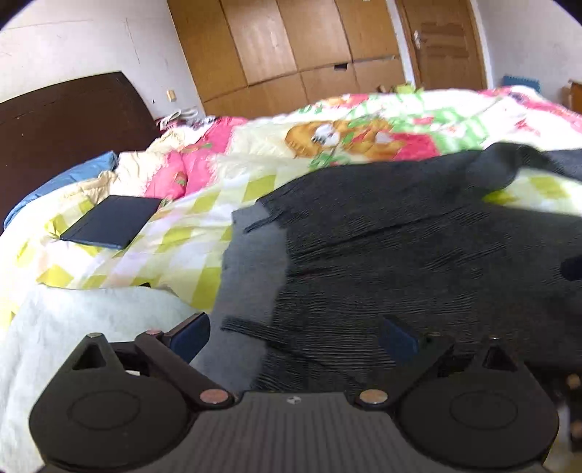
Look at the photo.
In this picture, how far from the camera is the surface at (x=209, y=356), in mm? about 177 mm
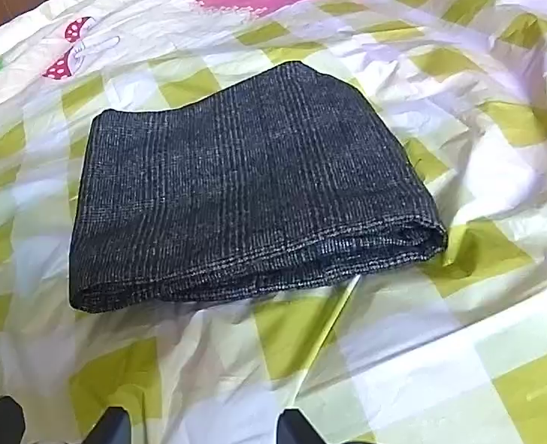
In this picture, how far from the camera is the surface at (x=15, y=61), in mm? about 813 mm
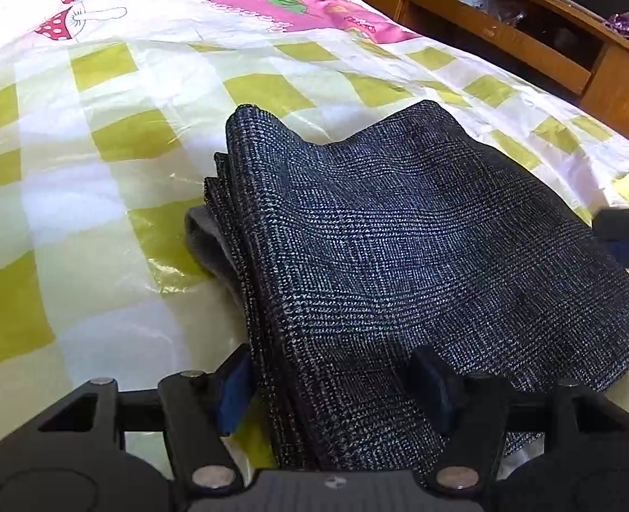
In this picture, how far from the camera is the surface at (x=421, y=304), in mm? about 176 mm
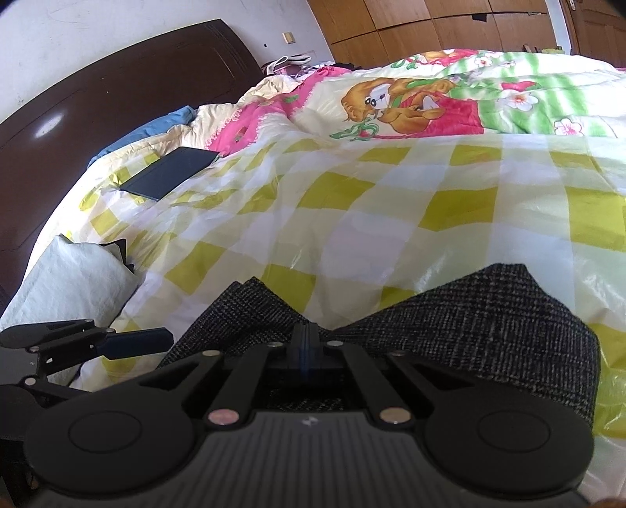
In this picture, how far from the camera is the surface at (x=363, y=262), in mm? about 177 mm
